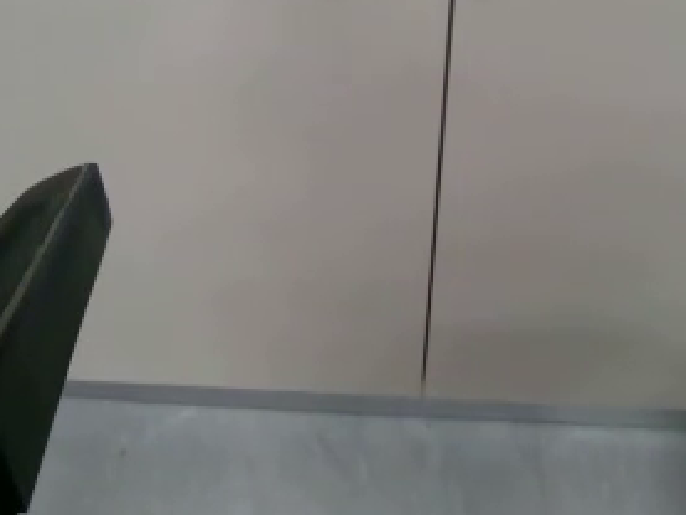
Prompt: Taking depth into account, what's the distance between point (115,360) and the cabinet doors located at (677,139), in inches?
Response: About 18.9 inches.

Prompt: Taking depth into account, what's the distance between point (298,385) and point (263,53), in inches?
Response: About 13.1 inches.

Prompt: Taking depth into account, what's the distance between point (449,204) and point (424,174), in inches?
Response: About 1.2 inches.

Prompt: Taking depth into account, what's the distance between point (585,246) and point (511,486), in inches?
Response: About 11.6 inches.

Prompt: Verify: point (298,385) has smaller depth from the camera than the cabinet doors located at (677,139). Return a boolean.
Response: False

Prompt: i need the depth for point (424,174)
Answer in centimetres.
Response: It's roughly 53.1 centimetres from the lens.

